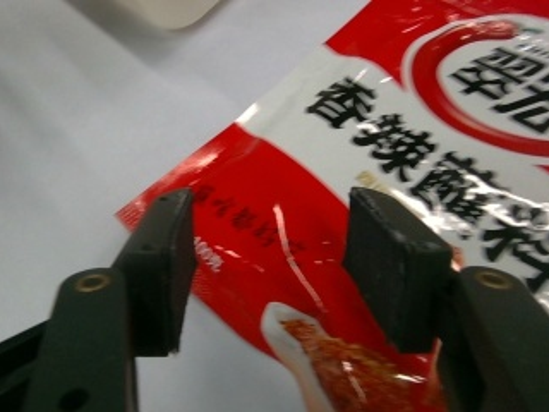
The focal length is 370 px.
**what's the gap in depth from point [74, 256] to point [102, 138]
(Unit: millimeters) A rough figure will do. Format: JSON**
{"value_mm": 26}

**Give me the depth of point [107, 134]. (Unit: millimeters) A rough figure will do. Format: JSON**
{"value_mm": 195}

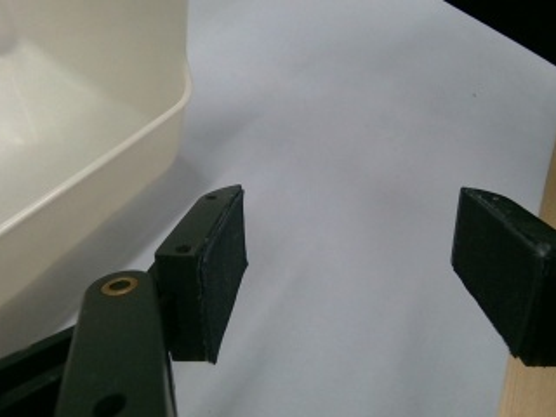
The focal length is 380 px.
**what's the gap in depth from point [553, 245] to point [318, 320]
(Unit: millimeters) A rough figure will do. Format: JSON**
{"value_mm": 113}

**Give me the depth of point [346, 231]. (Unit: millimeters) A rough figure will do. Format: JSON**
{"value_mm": 210}

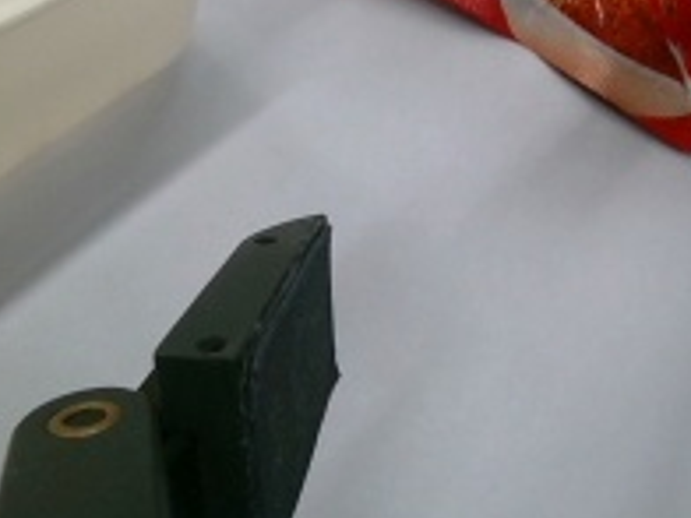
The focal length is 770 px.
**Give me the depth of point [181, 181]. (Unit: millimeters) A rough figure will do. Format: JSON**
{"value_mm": 185}

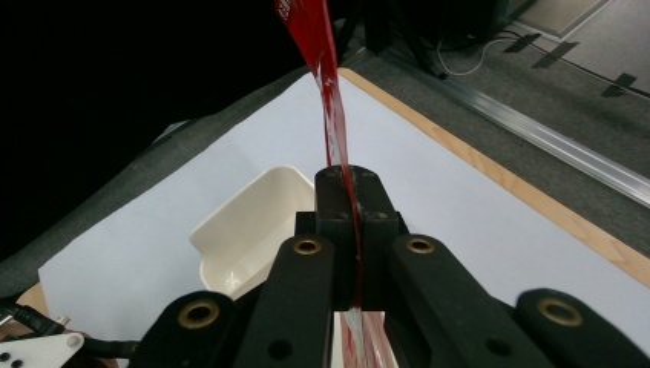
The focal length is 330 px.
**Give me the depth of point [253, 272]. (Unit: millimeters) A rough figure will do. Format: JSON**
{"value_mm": 372}

